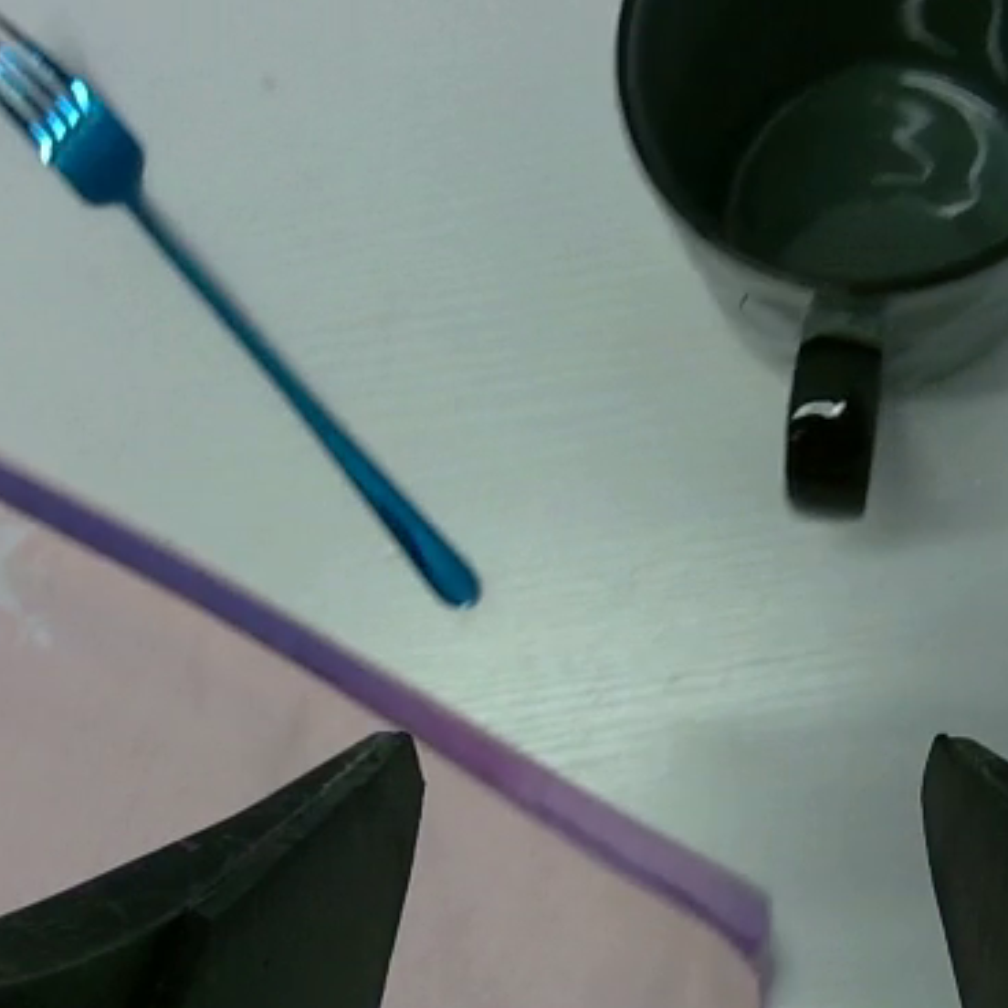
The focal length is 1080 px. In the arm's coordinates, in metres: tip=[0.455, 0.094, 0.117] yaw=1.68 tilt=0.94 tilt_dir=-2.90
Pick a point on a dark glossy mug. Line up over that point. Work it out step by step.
Dark glossy mug: at (877, 138)
Spot straight below the gripper: (757, 728)
Gap right in the picture: about 0.032 m
Gap up in the picture: about 0.141 m
Picture right, in the arm's axes = (cos(yaw), sin(yaw)) = (cos(1.68), sin(1.68)) = (-0.109, 0.994)
Picture up, in the arm's axes = (-sin(yaw), cos(yaw)) = (-0.994, -0.109)
Move = gap right * picture right + gap up * picture up = 0.032 * (-0.109, 0.994) + 0.141 * (-0.994, -0.109) = (-0.144, 0.016) m
Target = tip + move = (0.455, 0.094) + (-0.144, 0.016) = (0.311, 0.110) m
Distance to move = sqrt((-0.144)^2 + 0.016^2) = 0.145 m
Already lined up (within 0.02 m)? 0.145 >= 0.02, so no
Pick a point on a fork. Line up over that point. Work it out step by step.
Fork: at (80, 138)
Spot straight below the gripper: (757, 728)
Gap right in the picture: about -0.184 m
Gap up in the picture: about 0.163 m
Picture right, in the arm's axes = (cos(yaw), sin(yaw)) = (cos(1.68), sin(1.68)) = (-0.109, 0.994)
Picture up, in the arm's axes = (-sin(yaw), cos(yaw)) = (-0.994, -0.109)
Move = gap right * picture right + gap up * picture up = -0.184 * (-0.109, 0.994) + 0.163 * (-0.994, -0.109) = (-0.142, -0.201) m
Target = tip + move = (0.455, 0.094) + (-0.142, -0.201) = (0.313, -0.107) m
Distance to move = sqrt((-0.142)^2 + (-0.201)^2) = 0.246 m
Already lined up (within 0.02 m)? 0.246 >= 0.02, so no
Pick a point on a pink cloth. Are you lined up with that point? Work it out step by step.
Pink cloth: at (26, 713)
Spot straight below the gripper: (757, 728)
Gap right in the picture: about -0.199 m
Gap up in the picture: about 0.004 m
Picture right, in the arm's axes = (cos(yaw), sin(yaw)) = (cos(1.68), sin(1.68)) = (-0.109, 0.994)
Picture up, in the arm's axes = (-sin(yaw), cos(yaw)) = (-0.994, -0.109)
Move = gap right * picture right + gap up * picture up = -0.199 * (-0.109, 0.994) + 0.004 * (-0.994, -0.109) = (0.018, -0.198) m
Target = tip + move = (0.455, 0.094) + (0.018, -0.198) = (0.473, -0.104) m
Distance to move = sqrt(0.018^2 + (-0.198)^2) = 0.199 m
Lined up (within 0.02 m)? 0.199 >= 0.02, so no
